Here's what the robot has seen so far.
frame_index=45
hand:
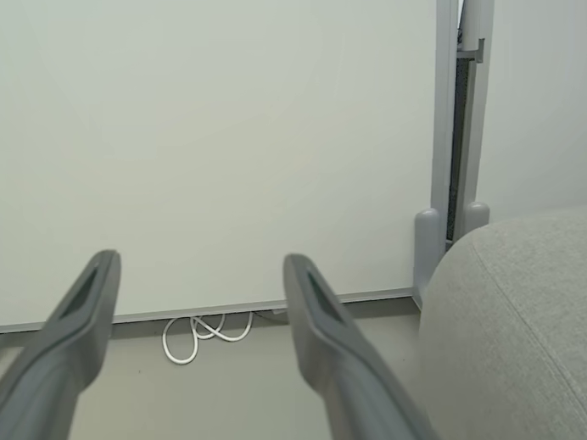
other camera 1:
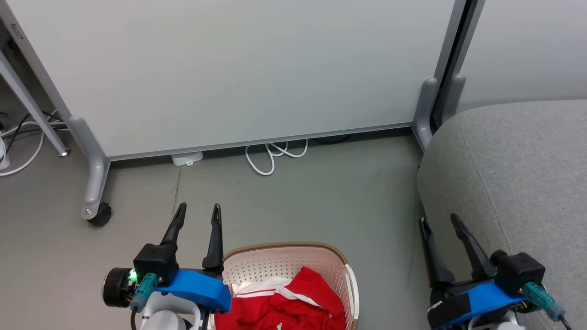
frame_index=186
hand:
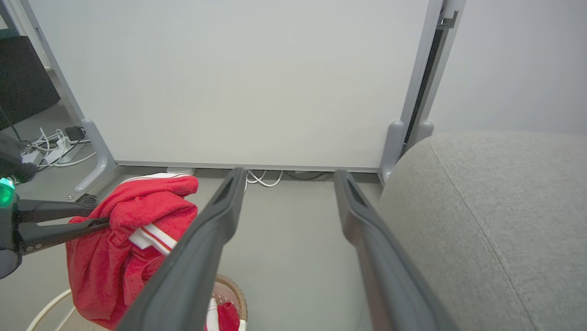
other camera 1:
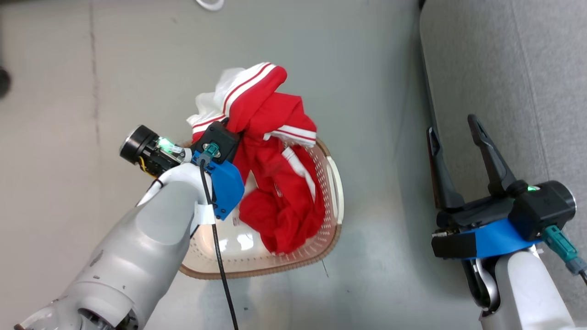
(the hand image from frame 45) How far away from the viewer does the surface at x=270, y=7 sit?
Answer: I'd say 62.6 cm.
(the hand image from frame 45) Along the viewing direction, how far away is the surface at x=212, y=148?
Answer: Its depth is about 70.6 cm.
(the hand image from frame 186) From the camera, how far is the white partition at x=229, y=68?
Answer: 58.2 cm from the camera.
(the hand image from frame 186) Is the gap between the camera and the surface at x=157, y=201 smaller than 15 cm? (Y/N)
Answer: N
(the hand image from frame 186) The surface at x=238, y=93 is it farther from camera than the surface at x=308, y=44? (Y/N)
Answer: Y
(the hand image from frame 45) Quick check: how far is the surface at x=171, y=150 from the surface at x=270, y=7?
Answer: Around 26.9 cm.
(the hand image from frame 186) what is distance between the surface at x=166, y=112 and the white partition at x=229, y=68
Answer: 25.3 cm
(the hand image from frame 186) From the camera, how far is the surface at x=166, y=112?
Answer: Depth: 67.1 cm.
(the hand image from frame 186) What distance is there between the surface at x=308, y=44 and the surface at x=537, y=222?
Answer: Roughly 51.6 cm.
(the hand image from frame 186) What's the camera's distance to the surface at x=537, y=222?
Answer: It's 19.1 cm away.
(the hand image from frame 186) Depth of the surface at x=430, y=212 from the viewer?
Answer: That's 27.1 cm.
